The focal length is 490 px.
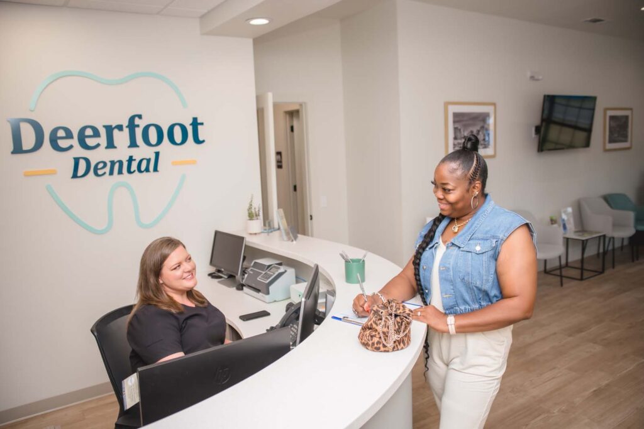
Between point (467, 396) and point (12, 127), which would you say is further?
point (12, 127)

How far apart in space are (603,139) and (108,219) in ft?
21.8

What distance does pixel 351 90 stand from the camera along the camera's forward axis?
542 centimetres

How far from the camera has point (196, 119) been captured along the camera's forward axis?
4008 millimetres

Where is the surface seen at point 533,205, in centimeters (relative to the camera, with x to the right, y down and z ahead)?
(270, -12, 625)

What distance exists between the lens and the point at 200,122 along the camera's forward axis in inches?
159

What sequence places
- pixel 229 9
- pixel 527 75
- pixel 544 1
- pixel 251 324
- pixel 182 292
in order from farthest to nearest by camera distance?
pixel 527 75 > pixel 544 1 > pixel 229 9 > pixel 251 324 > pixel 182 292

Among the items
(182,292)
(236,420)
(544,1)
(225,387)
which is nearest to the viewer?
(236,420)

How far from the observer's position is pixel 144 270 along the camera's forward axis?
2084 mm

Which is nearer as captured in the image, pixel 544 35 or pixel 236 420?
pixel 236 420

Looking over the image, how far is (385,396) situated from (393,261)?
150 inches

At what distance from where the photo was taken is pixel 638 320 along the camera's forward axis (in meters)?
4.59

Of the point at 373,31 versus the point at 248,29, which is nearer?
the point at 248,29

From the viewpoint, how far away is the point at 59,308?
3543 millimetres

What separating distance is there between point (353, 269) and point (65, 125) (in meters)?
2.38

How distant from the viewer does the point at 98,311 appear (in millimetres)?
3689

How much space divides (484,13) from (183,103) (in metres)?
3.50

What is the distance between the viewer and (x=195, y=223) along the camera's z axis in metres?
4.09

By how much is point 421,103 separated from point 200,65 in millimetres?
2242

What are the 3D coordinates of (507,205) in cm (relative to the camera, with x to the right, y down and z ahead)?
(226, -11, 596)

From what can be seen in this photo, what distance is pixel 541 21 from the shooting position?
5930 mm

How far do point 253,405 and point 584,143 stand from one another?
6.54 m

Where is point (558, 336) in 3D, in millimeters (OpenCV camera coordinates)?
(2064, 1072, 4289)
